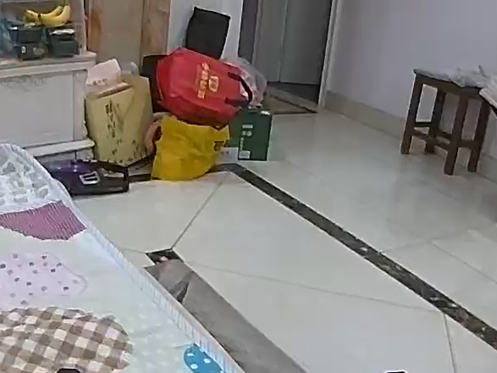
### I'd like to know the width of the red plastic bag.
About 0.26 metres, judging by the image.

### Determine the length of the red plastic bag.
It measures roughly 0.38 metres.

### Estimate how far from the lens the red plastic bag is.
Close to 1.89 metres.

